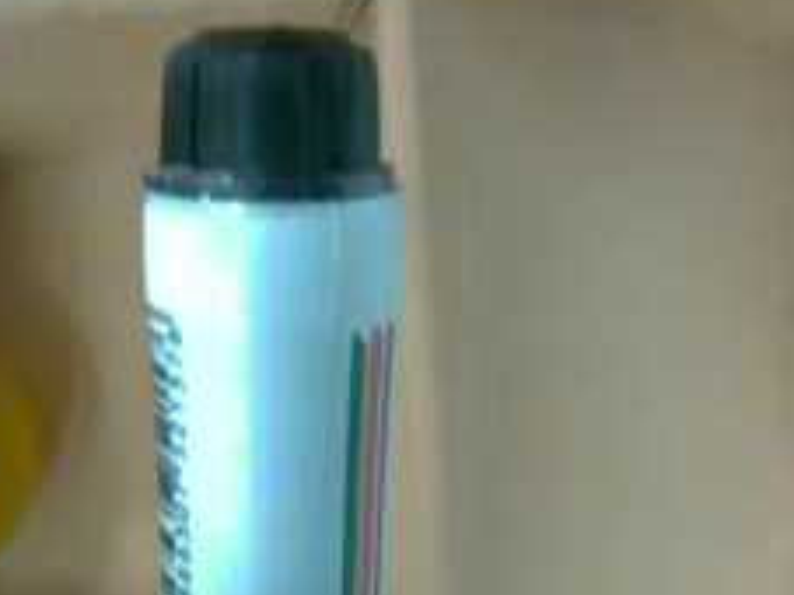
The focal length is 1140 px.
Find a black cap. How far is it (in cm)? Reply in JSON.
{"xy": [267, 85], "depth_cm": 6.7}
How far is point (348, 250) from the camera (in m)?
0.070
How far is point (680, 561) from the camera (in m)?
0.205
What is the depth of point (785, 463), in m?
0.231
